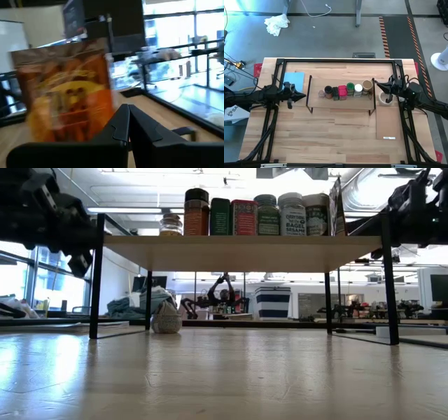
- Which is the closer of the two, the surface at (x=148, y=49) or the surface at (x=111, y=140)?
- The nearer to the camera, of the surface at (x=148, y=49) and the surface at (x=111, y=140), is the surface at (x=111, y=140).
- Give the 3D distance separating the surface at (x=148, y=49) and the surface at (x=111, y=140). Roughly is fine.
- The surface at (x=111, y=140) lies at a distance from the surface at (x=148, y=49) of about 9 feet.
- Taking the surface at (x=210, y=110) as the closer one, how much farther is the surface at (x=198, y=21)? Roughly is fine.
- The front-to-back separation from the surface at (x=210, y=110) back to the surface at (x=198, y=21) is 6 feet.
- Please report the distance between the lens and the surface at (x=175, y=58). Roughly is fine.
- From the viewpoint of this photo, the surface at (x=175, y=58) is 8 feet away.
- Quick check: how far is the surface at (x=198, y=21) from the surface at (x=210, y=110)? Roughly is fine.
- A string stretched from the surface at (x=198, y=21) to the surface at (x=210, y=110) would measure 9 feet.
- The surface at (x=42, y=12) or the surface at (x=148, y=59): which one is farther away from the camera?
- Checking the surface at (x=42, y=12) against the surface at (x=148, y=59), the farther from the camera turns out to be the surface at (x=42, y=12).
